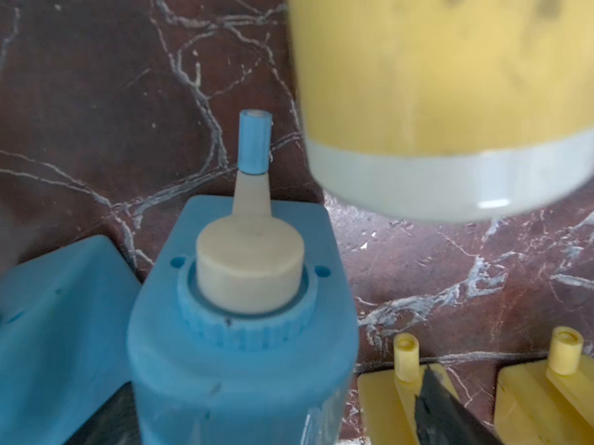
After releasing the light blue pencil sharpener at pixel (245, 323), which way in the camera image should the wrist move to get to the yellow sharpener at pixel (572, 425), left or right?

Right

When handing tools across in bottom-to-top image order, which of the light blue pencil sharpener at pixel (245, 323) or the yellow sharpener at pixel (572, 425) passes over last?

The light blue pencil sharpener

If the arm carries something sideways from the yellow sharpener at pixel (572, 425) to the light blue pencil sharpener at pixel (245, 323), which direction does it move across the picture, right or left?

Left

